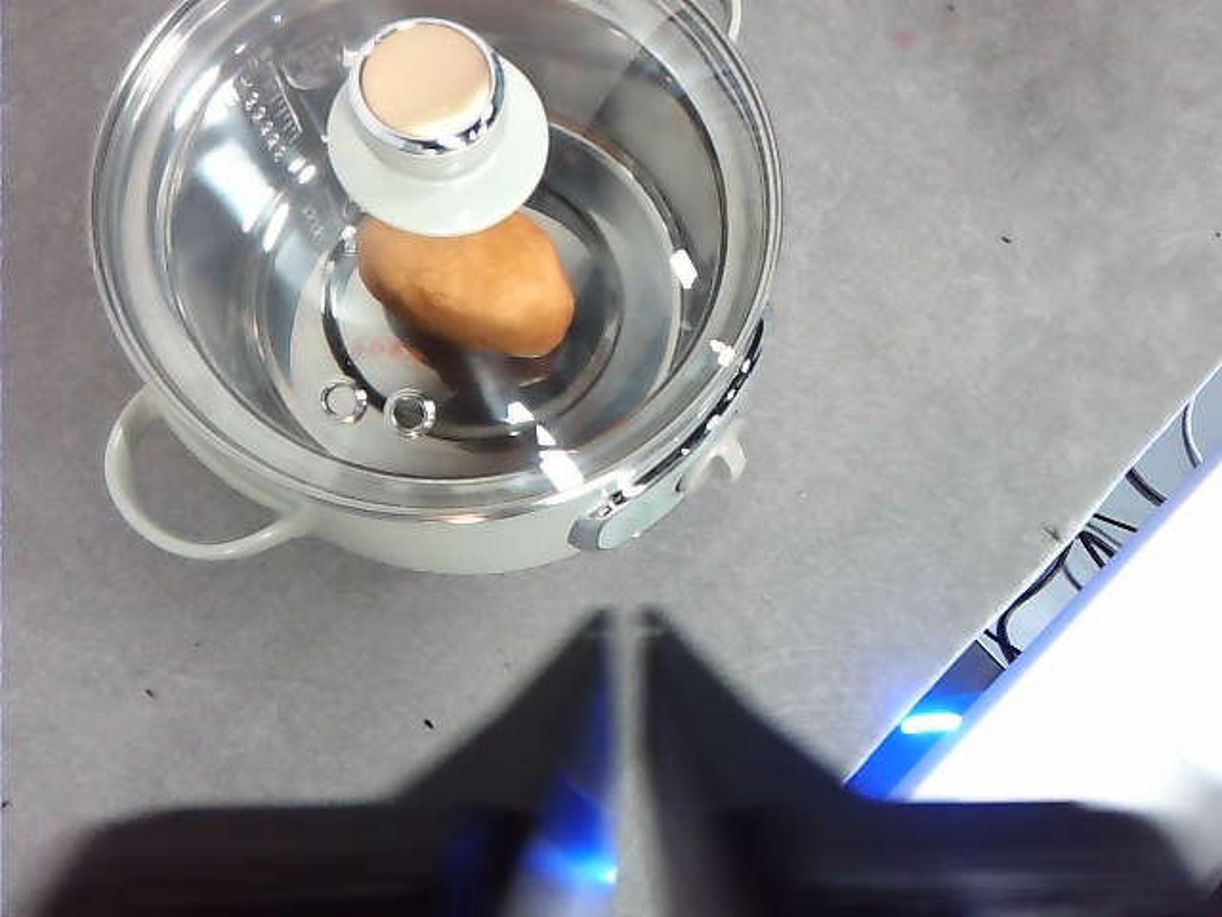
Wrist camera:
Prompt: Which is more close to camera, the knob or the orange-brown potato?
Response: The nearer one is the knob.

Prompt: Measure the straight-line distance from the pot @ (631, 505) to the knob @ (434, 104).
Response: Just about 0.150 m.

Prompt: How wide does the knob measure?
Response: Somewhere near 0.064 m.

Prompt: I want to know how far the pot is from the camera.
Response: The depth is 0.322 m.

